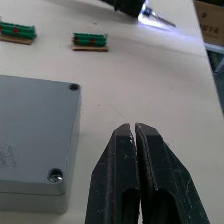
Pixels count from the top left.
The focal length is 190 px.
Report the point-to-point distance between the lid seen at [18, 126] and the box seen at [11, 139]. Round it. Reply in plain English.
My estimate is 0.01m.
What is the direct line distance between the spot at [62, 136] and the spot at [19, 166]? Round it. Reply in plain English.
0.03m or so.
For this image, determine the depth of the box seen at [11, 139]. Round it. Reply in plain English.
0.11m from the camera.
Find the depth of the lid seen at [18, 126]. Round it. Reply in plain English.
The depth is 0.11m.
